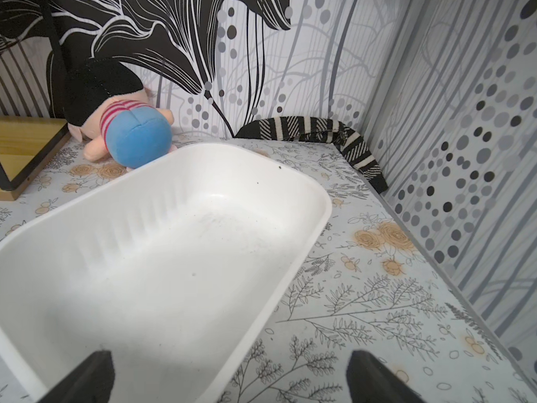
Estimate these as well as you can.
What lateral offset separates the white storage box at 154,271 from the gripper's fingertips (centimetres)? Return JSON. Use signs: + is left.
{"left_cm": 7}
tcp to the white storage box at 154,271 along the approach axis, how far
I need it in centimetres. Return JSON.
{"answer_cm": 13}
